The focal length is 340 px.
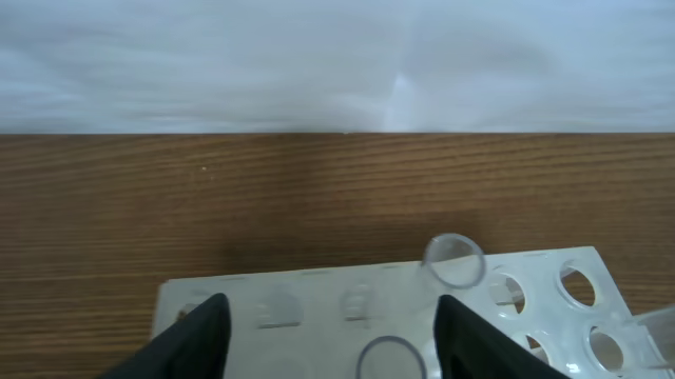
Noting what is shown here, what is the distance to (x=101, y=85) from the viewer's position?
25.3 cm

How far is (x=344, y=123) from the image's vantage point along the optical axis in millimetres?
291

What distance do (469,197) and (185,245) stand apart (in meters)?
0.216

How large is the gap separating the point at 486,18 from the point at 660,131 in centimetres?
23.2

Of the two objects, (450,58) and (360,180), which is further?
(360,180)

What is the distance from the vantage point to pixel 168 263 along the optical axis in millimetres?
232

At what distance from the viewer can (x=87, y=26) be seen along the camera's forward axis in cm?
21.3

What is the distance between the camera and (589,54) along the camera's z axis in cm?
23.9

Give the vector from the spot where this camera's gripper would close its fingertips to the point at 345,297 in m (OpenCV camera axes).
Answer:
(0.005, 0.006, 0.035)

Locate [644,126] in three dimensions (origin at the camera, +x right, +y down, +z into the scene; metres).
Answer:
(0.283, -0.058, 0.305)

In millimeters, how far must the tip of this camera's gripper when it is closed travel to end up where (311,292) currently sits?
37

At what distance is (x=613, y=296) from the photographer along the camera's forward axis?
0.445 ft

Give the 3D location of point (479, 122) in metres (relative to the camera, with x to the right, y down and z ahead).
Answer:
(0.128, -0.059, 0.295)

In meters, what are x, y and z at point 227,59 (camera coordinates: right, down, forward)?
(-0.072, -0.091, 0.236)

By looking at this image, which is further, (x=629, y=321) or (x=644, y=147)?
(x=644, y=147)

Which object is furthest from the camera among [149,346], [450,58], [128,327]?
[450,58]

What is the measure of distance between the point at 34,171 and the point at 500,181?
14.74 inches

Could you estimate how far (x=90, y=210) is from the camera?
25.2 cm

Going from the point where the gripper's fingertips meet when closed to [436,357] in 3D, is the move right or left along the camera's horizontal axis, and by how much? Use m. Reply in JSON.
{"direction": "right", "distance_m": 0.038}

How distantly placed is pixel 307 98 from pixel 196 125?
100 millimetres

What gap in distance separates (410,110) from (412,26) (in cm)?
7.4

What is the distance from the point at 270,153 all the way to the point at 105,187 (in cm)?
13.0

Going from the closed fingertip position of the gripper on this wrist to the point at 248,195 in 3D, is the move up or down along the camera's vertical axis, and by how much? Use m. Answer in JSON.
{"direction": "up", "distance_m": 0.032}

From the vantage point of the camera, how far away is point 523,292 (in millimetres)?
136

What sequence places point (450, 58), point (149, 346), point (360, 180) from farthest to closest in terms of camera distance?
point (360, 180), point (450, 58), point (149, 346)

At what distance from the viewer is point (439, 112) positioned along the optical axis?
11.18 inches

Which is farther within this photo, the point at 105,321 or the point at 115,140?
the point at 115,140
